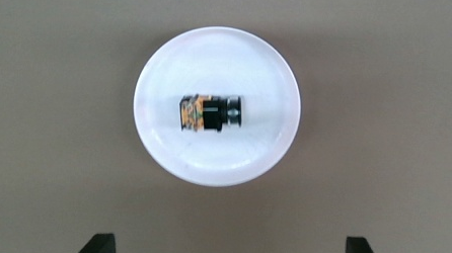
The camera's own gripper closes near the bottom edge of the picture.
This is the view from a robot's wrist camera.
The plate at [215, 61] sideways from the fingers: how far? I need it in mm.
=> left: 36
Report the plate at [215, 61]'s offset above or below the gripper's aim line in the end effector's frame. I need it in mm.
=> up: 75
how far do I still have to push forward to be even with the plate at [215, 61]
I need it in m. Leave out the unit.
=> 0.286
